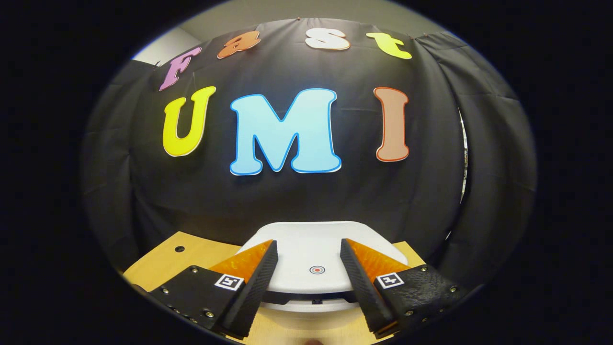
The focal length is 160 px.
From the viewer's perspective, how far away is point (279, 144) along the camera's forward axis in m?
0.427

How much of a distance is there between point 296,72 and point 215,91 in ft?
1.007

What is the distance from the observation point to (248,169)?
1.470 ft

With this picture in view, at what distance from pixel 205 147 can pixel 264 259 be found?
505 mm

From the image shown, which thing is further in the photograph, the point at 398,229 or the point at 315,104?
the point at 398,229

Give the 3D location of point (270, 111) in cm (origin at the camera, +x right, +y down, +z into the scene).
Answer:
(-11.5, -22.4, 41.3)

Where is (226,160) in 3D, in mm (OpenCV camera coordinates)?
(-269, -61, 449)

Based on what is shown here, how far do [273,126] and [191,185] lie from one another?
0.403m

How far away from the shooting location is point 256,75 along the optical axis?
398 millimetres

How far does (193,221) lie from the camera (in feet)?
1.636

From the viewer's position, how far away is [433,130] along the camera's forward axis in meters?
0.427

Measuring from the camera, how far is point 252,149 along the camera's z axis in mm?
435

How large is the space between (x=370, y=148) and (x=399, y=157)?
129 mm

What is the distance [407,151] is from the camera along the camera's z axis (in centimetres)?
46.6

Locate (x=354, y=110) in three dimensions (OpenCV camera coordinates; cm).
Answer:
(14.3, -23.3, 41.7)

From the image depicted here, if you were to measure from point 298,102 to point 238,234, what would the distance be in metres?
0.575

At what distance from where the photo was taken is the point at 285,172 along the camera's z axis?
1.485 feet

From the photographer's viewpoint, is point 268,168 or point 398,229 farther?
point 398,229

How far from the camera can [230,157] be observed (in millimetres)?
447

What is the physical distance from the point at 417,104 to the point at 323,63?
39.3 centimetres
